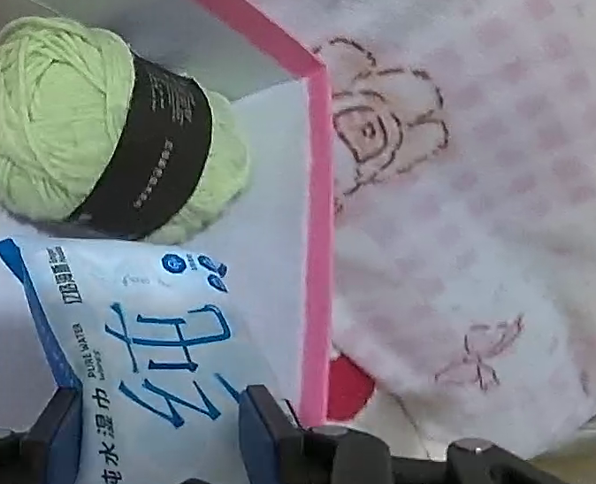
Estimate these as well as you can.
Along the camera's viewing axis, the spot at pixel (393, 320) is 424 mm out.
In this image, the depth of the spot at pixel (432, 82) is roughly 314 mm.
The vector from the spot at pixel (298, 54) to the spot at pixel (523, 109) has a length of 130 mm.
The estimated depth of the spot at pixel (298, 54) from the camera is 273 mm.
